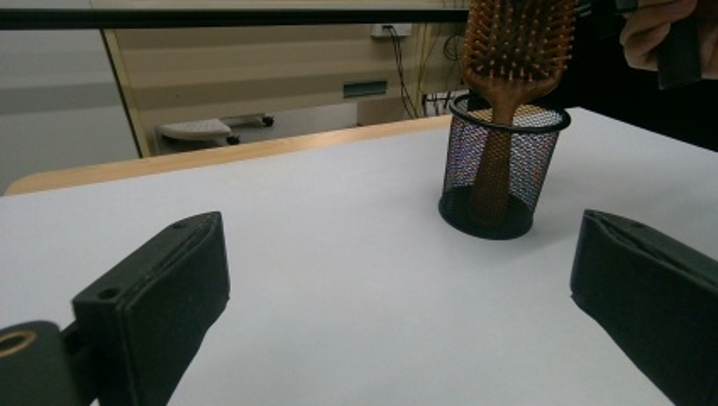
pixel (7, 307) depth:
9 inches.
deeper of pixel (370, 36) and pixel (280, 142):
Pixel (370, 36).
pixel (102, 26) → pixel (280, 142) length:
28 inches.
